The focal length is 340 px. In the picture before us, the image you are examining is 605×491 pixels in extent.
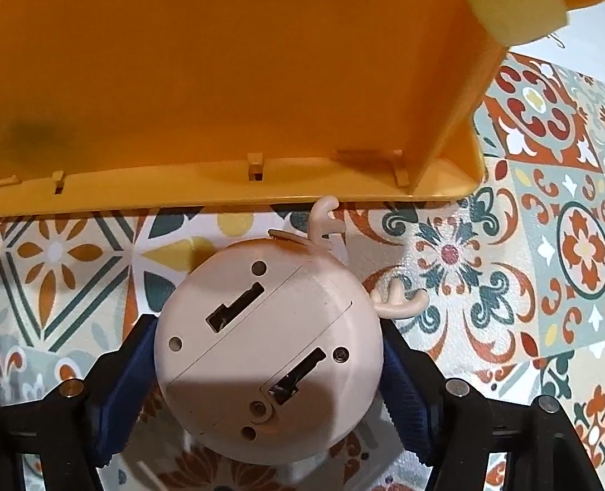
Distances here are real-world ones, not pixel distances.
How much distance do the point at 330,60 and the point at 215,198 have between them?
7.1 cm

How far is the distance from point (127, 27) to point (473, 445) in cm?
12.0

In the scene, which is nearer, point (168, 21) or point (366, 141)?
point (168, 21)

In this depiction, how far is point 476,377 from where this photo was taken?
0.122m

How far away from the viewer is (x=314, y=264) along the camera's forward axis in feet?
0.317

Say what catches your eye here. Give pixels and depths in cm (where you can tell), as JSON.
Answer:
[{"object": "patterned mat", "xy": [592, 248]}, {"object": "orange bin", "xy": [175, 69], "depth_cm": 7.8}, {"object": "pink toy", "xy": [269, 349], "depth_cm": 9.0}]

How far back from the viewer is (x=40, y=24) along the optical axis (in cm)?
4.8

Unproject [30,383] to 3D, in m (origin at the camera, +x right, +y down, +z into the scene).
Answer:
(-0.125, 0.068, 0.114)

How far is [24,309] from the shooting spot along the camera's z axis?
12.6 cm

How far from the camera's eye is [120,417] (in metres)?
0.072

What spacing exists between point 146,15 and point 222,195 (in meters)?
0.079

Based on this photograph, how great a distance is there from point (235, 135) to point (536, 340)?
6.12 inches

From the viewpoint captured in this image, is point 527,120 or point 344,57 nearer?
point 344,57

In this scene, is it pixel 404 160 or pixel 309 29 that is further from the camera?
pixel 404 160

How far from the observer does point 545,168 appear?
0.156 m

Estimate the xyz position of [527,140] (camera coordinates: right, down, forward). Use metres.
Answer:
(0.132, -0.058, 0.161)

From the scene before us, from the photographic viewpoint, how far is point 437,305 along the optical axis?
13.2 centimetres

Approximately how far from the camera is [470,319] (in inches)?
5.12
